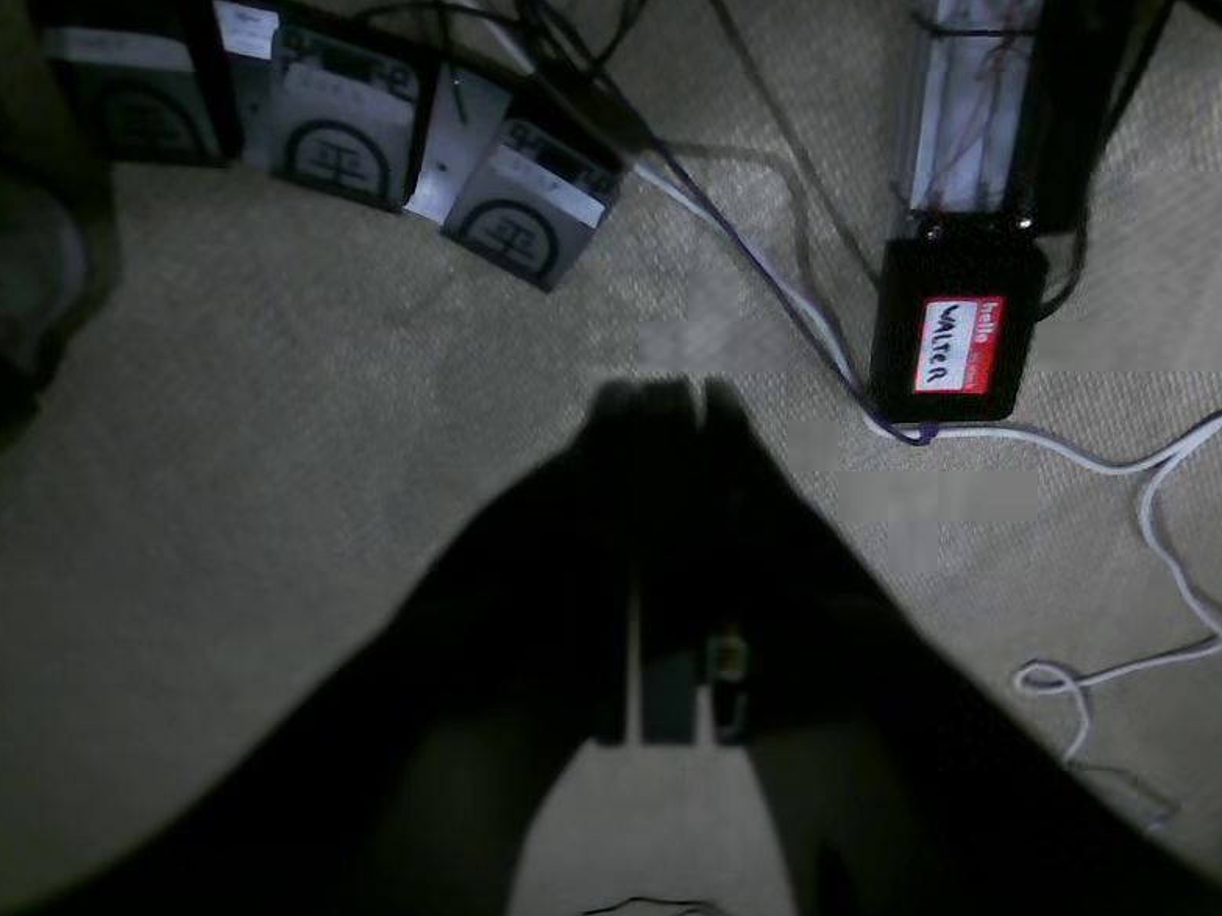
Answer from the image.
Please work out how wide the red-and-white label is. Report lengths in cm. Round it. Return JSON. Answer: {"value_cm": 5}
